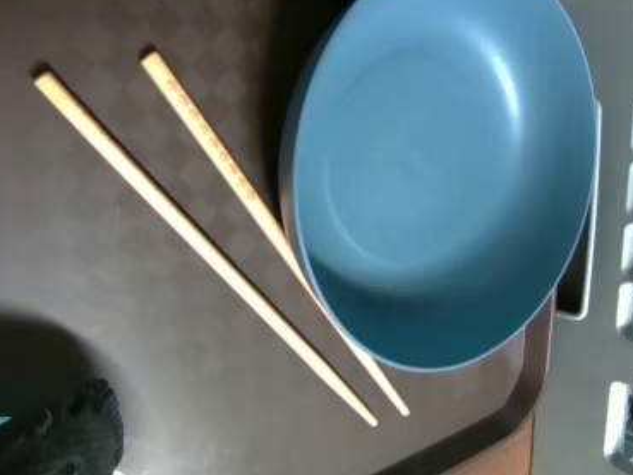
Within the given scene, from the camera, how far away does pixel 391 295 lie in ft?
1.00

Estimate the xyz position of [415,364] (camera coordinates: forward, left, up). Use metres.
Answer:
(0.268, -0.049, -0.061)

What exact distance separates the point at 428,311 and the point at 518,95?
0.14 m

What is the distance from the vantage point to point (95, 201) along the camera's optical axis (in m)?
0.22

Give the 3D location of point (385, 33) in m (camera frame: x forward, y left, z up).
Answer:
(0.265, -0.034, 0.100)

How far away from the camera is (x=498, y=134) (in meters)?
0.32

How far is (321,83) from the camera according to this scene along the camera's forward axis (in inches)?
9.83

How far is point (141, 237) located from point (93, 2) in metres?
0.09

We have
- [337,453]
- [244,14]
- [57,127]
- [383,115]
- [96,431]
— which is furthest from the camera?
[337,453]

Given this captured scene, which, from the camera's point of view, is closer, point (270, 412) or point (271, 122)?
point (271, 122)

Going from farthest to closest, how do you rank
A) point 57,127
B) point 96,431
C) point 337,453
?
point 337,453, point 57,127, point 96,431

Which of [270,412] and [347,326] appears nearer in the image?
[347,326]

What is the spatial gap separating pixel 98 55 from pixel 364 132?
0.12 meters

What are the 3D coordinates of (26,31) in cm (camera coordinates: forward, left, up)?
(20.0, 10.0, 7.2)

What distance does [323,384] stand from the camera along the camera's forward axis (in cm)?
30.0

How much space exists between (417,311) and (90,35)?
20.4 centimetres

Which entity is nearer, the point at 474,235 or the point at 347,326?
the point at 347,326

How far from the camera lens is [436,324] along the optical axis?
0.986 ft

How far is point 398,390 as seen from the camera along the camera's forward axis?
329mm

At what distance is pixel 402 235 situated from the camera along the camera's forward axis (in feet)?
1.01

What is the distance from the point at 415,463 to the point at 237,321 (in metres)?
0.16

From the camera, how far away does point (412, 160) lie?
0.30 meters
